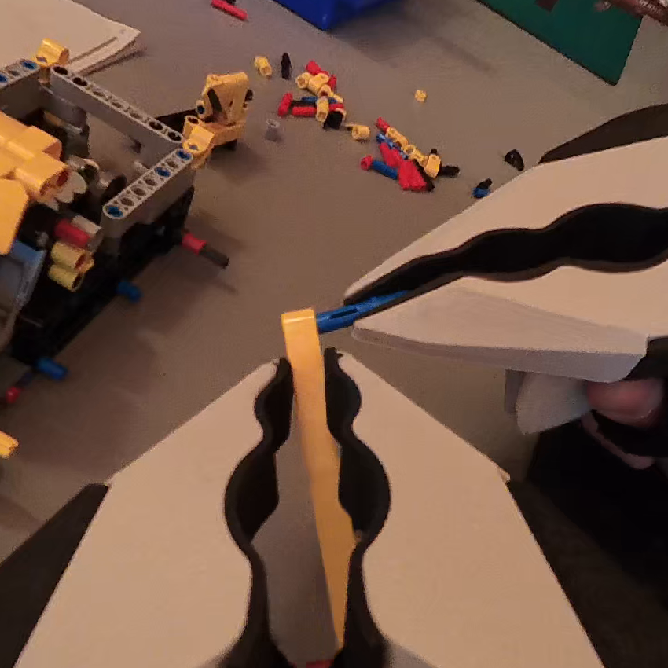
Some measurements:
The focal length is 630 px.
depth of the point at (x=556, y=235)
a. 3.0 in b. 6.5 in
b.
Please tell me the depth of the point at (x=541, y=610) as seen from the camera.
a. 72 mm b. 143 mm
a.
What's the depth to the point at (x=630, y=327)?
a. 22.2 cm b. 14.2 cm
b.
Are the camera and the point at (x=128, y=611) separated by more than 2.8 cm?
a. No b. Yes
b.
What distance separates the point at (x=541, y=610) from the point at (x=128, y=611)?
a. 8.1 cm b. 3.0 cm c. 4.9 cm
c.
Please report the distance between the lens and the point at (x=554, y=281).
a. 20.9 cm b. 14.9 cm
b.
